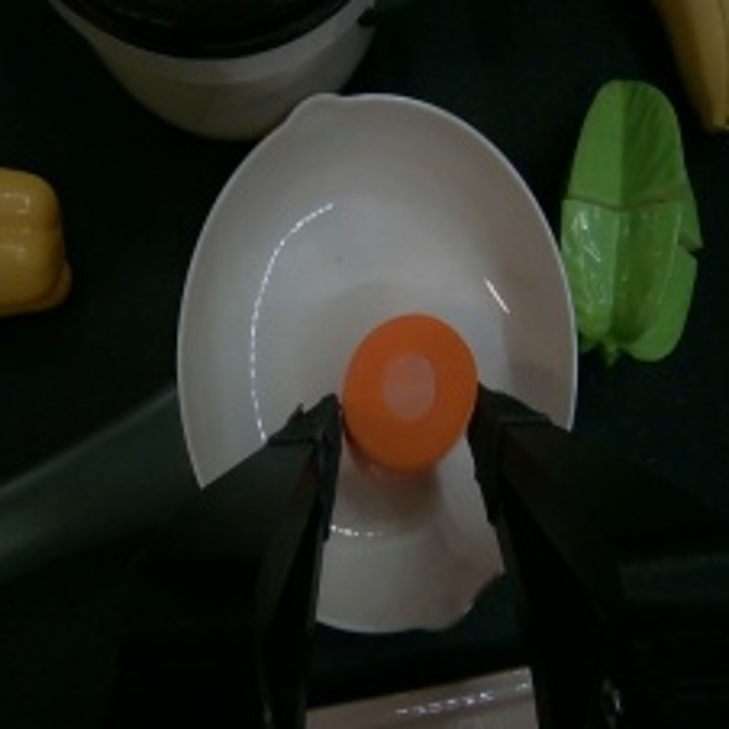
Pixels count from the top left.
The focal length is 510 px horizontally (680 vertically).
Length of the straight line joining the green leaf at (637,227) and the banana at (714,24) (mm)? Number only. 61
camera to the white pan at (320,201) distance pls
(Unit: mm) Number only. 152
How far does the camera sit from the green leaf at (637,227) (mm)? Number only. 135
So how far away from us is the banana at (714,24) in this picture (mm)? Number only. 149
Where along the depth axis is pixel (214,298), counting from the camera (mm)? Number only. 143
Could you estimate how far pixel (475,327) is from the camera (mm)? Number only. 155
distance from camera to pixel (643,127) (mm)? Number only. 141
depth of pixel (20,682)
(Unit: mm) Number only. 157
